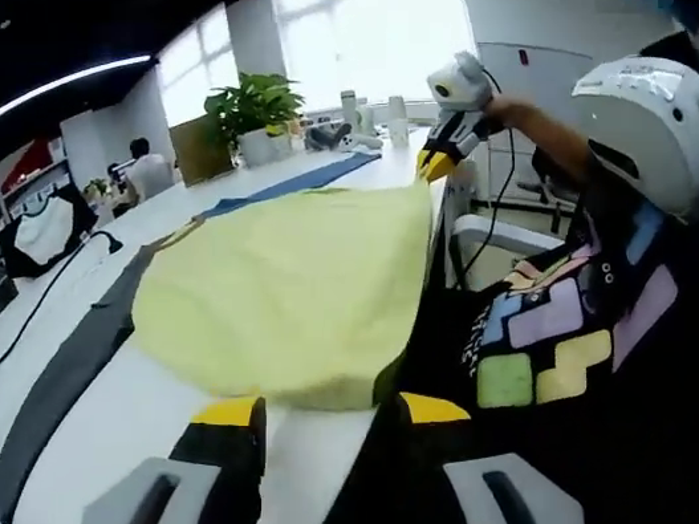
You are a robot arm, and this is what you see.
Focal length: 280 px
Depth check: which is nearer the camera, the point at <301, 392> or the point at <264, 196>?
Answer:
The point at <301, 392>
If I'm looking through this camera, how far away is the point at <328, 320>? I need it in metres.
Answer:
0.191 metres
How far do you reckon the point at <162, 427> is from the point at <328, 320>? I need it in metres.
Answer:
0.136 metres
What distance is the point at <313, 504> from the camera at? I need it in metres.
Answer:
0.086 metres
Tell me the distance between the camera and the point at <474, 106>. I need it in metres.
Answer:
0.309 metres
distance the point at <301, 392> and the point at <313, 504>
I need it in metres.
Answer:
0.062 metres
